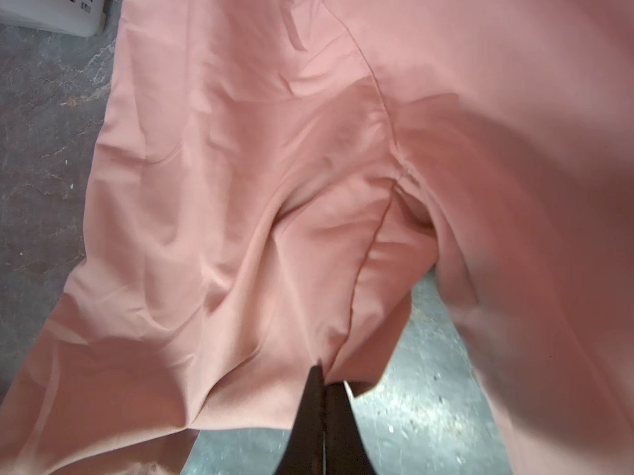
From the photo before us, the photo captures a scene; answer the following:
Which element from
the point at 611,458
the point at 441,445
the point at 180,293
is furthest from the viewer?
the point at 180,293

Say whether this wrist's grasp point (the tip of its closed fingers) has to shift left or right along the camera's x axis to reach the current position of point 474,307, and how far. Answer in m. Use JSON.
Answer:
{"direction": "right", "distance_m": 0.075}

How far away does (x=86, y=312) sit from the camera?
0.20m

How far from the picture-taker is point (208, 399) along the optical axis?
6.37 inches

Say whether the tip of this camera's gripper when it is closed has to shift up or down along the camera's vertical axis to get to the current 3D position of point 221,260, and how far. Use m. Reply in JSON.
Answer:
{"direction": "up", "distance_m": 0.035}

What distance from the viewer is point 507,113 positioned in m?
0.13

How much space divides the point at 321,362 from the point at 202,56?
7.09 inches

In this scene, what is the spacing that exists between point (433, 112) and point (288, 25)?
0.11 metres

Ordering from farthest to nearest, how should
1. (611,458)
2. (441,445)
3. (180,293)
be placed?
(180,293), (441,445), (611,458)

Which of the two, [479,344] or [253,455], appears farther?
[253,455]

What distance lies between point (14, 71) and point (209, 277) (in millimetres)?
454

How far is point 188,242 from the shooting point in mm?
184

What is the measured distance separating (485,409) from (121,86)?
333 mm

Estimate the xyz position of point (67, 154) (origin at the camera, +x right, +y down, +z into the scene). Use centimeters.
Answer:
(-28.7, -8.9, 30.9)

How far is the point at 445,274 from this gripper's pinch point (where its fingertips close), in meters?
0.08

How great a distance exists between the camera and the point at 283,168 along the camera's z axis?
0.16 metres

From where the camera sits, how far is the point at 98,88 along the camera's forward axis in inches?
11.21

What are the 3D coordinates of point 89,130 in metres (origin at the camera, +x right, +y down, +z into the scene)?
(-0.248, -0.110, 0.292)

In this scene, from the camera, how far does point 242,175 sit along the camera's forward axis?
165 millimetres

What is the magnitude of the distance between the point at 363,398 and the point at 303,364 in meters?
0.06

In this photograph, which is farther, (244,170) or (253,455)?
(253,455)

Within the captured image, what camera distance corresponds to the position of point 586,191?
120mm

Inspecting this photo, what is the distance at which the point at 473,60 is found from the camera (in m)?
0.13

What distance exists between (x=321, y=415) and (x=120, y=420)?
165 mm

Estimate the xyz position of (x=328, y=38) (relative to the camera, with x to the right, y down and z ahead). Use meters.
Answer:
(0.007, -0.111, 0.156)

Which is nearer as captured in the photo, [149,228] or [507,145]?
[507,145]

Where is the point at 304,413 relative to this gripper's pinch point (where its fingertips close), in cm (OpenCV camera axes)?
(-0.3, -0.4, -2.3)
